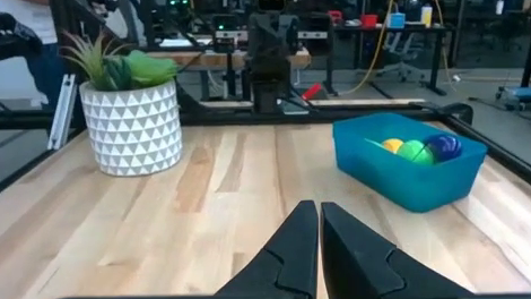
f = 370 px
Q1. the plant pot broader than 6 cm
[A] No [B] Yes
A1. B

Q2. Please tell me the depth of the plant pot as seen from the camera.
[A] 10.4 cm [B] 49.7 cm [C] 22.7 cm
A2. B

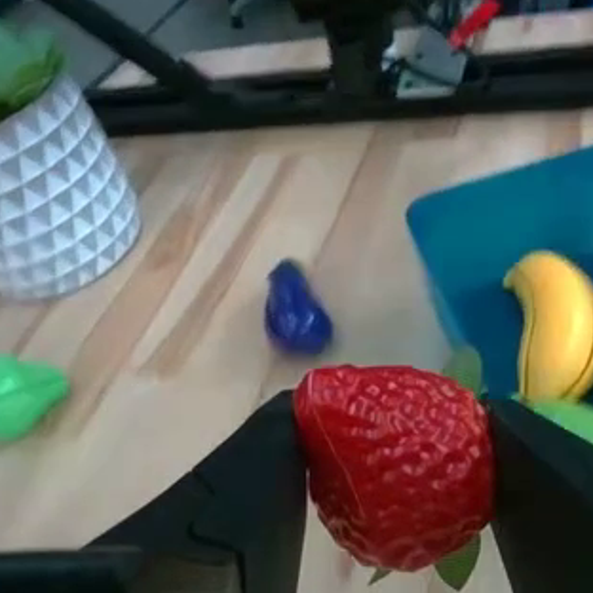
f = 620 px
Q3. the purple eggplant broader than 1 cm
[A] No [B] Yes
A3. B

Q4. Please tell me the depth of the teal-blue tub as seen from the camera.
[A] 34.6 cm [B] 64.2 cm
A4. A

